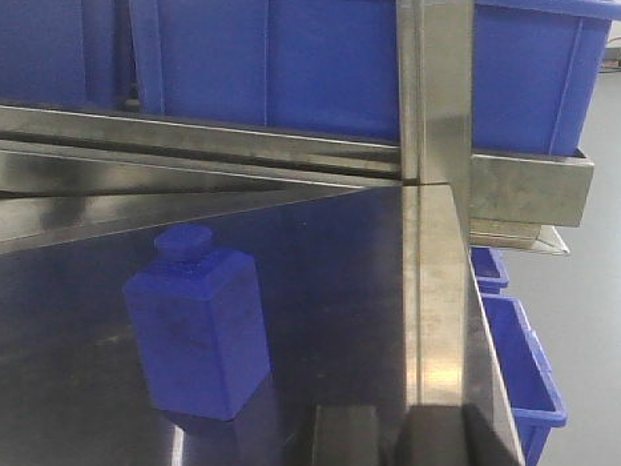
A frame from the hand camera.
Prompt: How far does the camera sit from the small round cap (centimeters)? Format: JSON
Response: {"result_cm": 30.4}

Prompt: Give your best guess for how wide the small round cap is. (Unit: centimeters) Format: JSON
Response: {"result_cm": 2.5}

